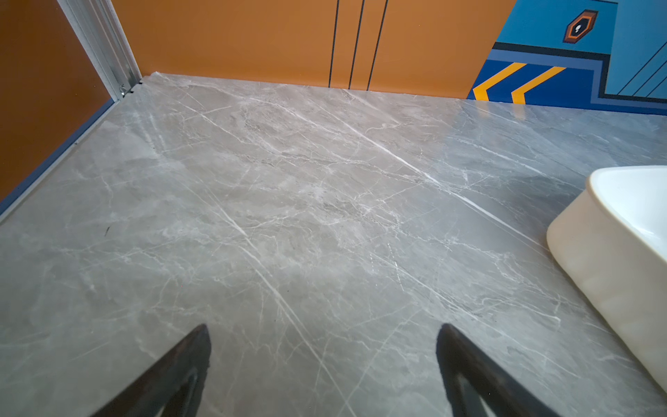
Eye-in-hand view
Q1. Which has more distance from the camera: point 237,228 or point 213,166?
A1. point 213,166

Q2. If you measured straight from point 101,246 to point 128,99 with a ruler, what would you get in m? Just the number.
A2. 0.226

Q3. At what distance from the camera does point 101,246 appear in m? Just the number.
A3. 0.177

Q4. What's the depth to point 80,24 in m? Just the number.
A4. 0.317

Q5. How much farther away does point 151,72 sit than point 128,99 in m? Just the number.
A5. 0.089

